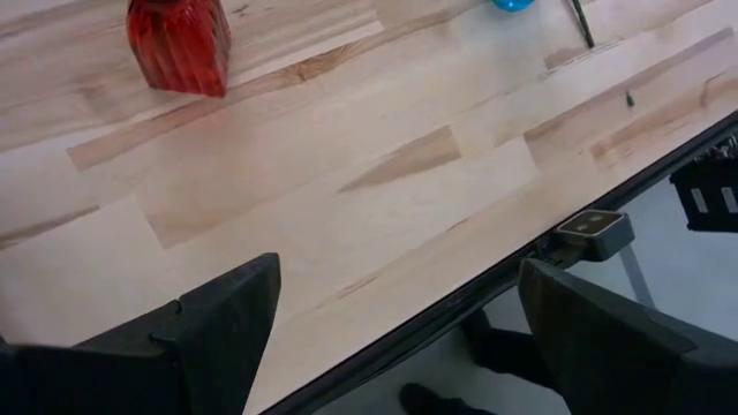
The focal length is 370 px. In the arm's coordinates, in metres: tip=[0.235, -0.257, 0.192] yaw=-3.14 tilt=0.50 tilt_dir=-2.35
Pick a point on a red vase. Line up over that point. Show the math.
Red vase: at (178, 28)
Going straight down, the gripper lands at: (296, 234)
Offset right in the picture ≈ -0.075 m
Offset up in the picture ≈ 0.116 m
Picture right, in the arm's axes = (cos(yaw), sin(yaw)) = (cos(-3.14), sin(-3.14)) = (-1.000, -0.002)
Picture up, in the arm's axes = (-sin(yaw), cos(yaw)) = (0.002, -1.000)
Move = offset right × picture right + offset up × picture up = -0.075 × (-1.000, -0.002) + 0.116 × (0.002, -1.000) = (0.075, -0.116) m
New position = tip + move = (0.235, -0.257) + (0.075, -0.116) = (0.310, -0.373) m
Distance to move = √(0.075² + (-0.116)²) = 0.138 m
Already lined up (within 0.02 m)? 0.138 ≥ 0.02, so no
